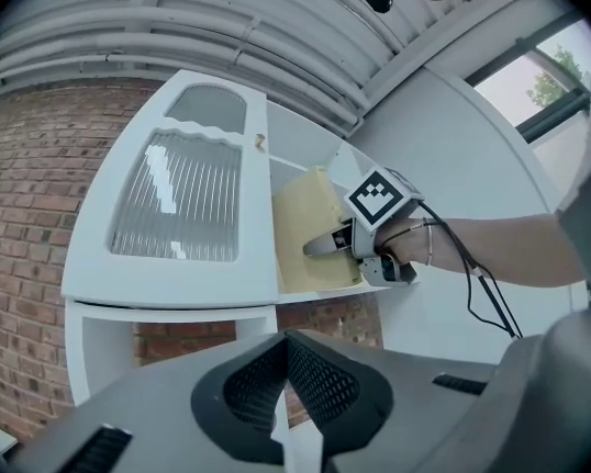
- Estimate depth: the book @ [307, 231]. Answer in cm.
- About 30.9 cm
- Between point [439, 277] and point [260, 299], which is at greater depth?
- Point [439, 277]
- For this image, determine the depth of point [157, 132]. Answer in cm.
- About 23.0 cm
- Compare point [259, 104] with point [357, 123]: which one is closer to the camera?
- Point [259, 104]
- Estimate the distance that separates the book @ [307, 231] and point [157, 132]. Answer in cm.
- About 34.6 cm
- Point [383, 262] — depth in cm?
- About 21.0 cm
- At what distance from the camera does point [264, 171] appear in cm?
- About 32.1 cm
